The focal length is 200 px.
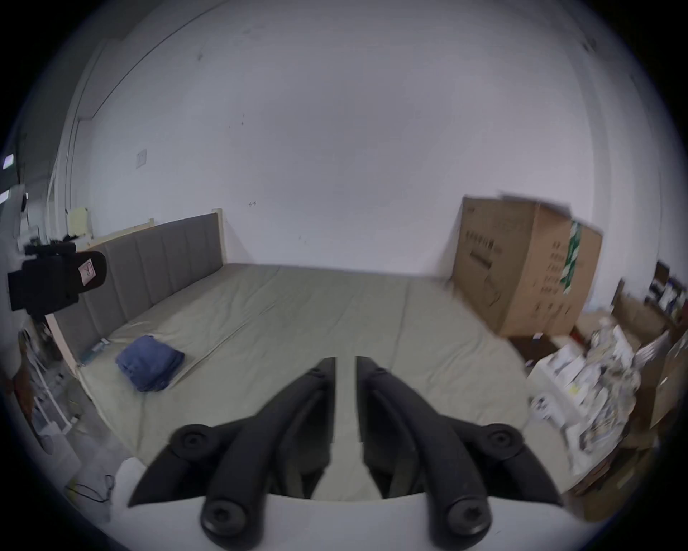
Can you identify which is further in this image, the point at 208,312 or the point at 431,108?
the point at 431,108

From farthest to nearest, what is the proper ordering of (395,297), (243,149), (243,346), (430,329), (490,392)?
1. (243,149)
2. (395,297)
3. (430,329)
4. (243,346)
5. (490,392)

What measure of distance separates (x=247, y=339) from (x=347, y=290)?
0.503m

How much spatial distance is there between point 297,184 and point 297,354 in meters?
0.926

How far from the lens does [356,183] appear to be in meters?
1.033

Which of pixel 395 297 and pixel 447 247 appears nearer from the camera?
pixel 395 297

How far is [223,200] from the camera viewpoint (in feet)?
3.758

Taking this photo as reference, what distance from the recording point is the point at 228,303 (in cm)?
76.6

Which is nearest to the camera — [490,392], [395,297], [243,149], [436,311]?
[490,392]

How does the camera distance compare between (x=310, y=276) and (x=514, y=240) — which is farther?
(x=310, y=276)

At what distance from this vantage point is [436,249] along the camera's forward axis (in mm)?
1105

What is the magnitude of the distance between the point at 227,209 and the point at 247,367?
110.8 centimetres

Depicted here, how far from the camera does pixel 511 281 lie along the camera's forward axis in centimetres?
55.9

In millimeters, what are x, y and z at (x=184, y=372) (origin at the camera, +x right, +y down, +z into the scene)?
(-433, 262, 398)

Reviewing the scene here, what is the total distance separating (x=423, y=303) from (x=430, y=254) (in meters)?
0.406

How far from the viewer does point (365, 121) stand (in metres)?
0.891

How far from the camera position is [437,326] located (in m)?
0.678

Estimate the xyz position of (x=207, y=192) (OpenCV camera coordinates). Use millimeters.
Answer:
(-950, -580, 1133)

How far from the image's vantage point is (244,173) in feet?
3.510

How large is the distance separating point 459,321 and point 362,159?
0.921m

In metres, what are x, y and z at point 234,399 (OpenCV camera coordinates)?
(-0.251, 0.282, 0.365)

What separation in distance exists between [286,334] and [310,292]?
0.314 m

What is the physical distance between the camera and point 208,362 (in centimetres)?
45.5
